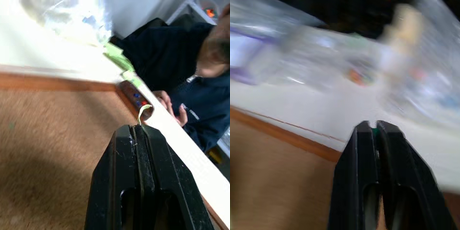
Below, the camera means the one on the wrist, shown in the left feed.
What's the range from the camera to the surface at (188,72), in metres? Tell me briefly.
The surface at (188,72) sits 0.774 metres from the camera.
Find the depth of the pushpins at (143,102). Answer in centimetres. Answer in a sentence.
Along the camera's viewing axis, the pushpins at (143,102) is 40.2 centimetres out.
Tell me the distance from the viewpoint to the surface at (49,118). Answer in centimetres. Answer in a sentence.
The camera is separated from the surface at (49,118) by 16.5 centimetres.
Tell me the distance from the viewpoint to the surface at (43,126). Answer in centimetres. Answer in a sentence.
The surface at (43,126) appears at a camera distance of 15.4 centimetres.
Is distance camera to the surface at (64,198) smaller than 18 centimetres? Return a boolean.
true
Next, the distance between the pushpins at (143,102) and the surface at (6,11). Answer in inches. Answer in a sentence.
A straight line from the pushpins at (143,102) to the surface at (6,11) would be 11.1 inches long.
